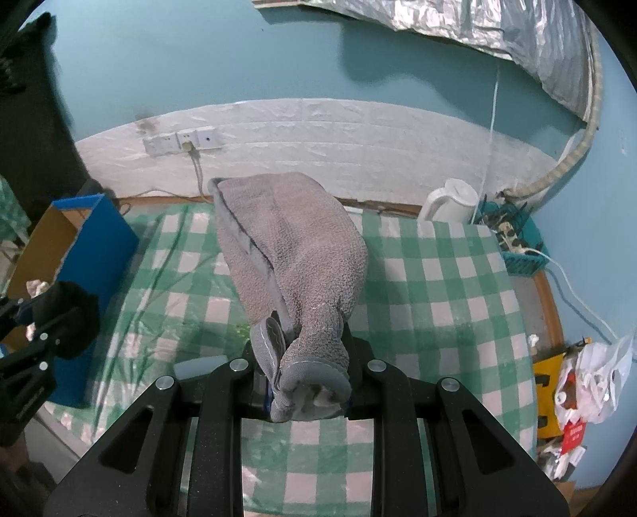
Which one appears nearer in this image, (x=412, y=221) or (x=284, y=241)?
(x=284, y=241)

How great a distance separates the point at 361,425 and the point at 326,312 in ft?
0.672

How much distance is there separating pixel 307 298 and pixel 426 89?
717 mm

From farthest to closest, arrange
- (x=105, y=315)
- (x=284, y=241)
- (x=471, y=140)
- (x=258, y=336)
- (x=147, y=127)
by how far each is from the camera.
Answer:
(x=147, y=127)
(x=471, y=140)
(x=105, y=315)
(x=284, y=241)
(x=258, y=336)

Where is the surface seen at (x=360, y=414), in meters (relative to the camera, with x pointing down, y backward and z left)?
(0.052, -0.068, -0.017)

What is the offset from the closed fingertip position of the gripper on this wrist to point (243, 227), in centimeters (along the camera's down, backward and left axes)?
(-5.6, -2.4, 4.3)

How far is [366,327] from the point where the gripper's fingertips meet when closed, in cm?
18.2

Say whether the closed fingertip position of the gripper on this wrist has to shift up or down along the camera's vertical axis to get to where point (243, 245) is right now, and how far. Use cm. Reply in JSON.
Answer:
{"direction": "up", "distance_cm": 4.3}

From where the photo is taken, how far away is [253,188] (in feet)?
0.577

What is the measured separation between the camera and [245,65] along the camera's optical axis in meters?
0.515

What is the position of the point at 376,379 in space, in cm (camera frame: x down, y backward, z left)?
(4.0, -7.2, -2.3)

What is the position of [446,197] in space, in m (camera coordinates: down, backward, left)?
(-0.171, -0.608, -0.395)

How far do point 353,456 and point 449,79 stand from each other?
83.1 cm

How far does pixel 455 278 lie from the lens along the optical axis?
0.314m

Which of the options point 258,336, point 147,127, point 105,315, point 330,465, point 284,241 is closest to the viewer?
point 258,336

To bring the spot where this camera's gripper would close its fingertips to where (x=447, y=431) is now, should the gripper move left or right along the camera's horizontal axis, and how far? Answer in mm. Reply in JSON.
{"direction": "right", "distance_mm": 38}

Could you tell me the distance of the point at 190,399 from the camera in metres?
0.064

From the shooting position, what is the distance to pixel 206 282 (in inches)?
12.38

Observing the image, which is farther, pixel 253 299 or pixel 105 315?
pixel 105 315

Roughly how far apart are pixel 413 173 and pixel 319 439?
2.648 feet

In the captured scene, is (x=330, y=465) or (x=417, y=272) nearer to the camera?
(x=330, y=465)

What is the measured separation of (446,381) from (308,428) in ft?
0.677

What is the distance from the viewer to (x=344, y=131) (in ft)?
2.199

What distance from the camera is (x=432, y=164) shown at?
70.8 cm

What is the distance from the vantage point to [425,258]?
13.21 inches

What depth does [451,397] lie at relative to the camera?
58 millimetres
